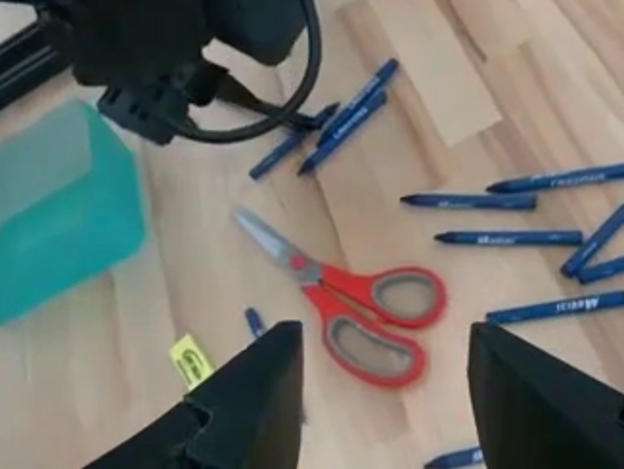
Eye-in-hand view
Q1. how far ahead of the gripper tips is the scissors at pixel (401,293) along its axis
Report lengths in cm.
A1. 26

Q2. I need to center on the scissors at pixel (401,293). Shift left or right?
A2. right

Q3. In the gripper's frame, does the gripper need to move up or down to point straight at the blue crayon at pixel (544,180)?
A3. down

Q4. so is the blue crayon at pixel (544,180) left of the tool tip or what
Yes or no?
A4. no

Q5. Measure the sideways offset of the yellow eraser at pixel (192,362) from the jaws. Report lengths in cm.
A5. left: 11

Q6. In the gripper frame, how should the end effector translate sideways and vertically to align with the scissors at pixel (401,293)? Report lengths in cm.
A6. right: 3 / down: 11

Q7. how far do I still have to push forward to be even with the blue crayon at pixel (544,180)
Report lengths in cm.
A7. 27

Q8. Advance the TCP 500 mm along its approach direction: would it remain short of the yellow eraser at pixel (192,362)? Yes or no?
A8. no

